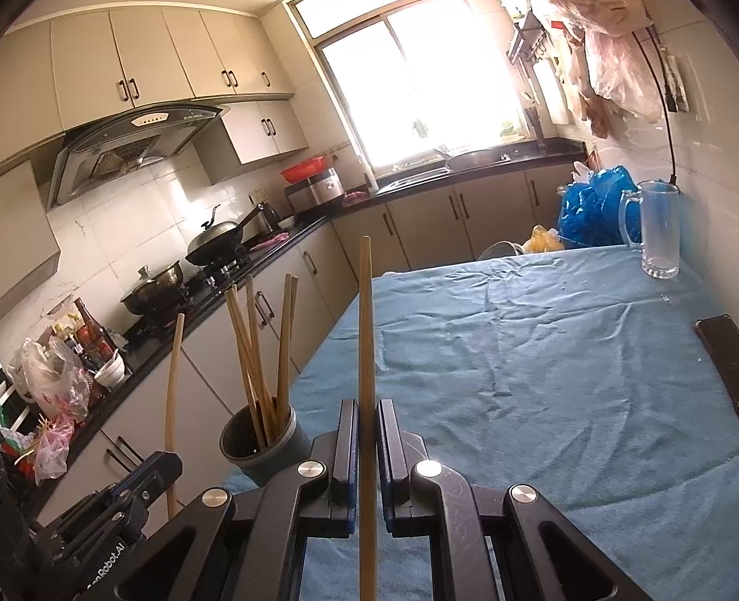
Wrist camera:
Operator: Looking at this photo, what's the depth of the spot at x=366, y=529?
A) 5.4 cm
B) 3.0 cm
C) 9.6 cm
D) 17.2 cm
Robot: C
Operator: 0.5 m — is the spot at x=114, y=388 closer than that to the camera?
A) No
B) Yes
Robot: A
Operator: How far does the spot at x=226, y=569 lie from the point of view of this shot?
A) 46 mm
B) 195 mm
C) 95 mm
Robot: A
